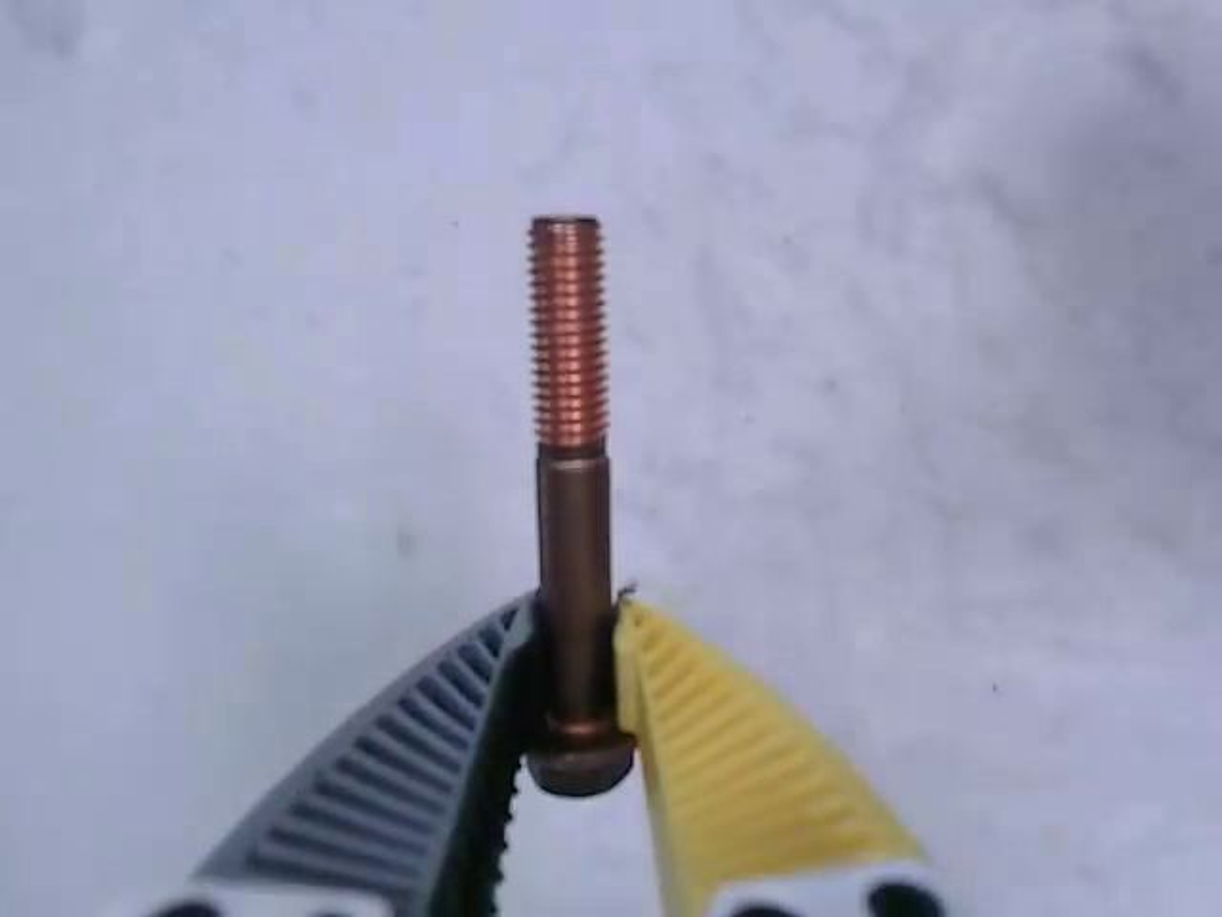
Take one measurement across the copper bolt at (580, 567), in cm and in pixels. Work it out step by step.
True span ≈ 7.4 cm
Opposite edges: (580, 218), (580, 793)
Apparent span = 793 - 218 = 575 px
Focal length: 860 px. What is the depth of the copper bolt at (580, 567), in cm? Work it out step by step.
Distance from the camera = focal length · true span / apparent span = 860 · 7.4 / 575 = 11.1 cm
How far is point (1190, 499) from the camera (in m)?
0.197
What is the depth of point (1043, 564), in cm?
20.7
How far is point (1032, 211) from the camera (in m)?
0.187
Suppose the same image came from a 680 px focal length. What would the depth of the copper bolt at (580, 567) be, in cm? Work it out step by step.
Distance from the camera = focal length · true span / apparent span = 680 · 7.4 / 575 = 8.8 cm
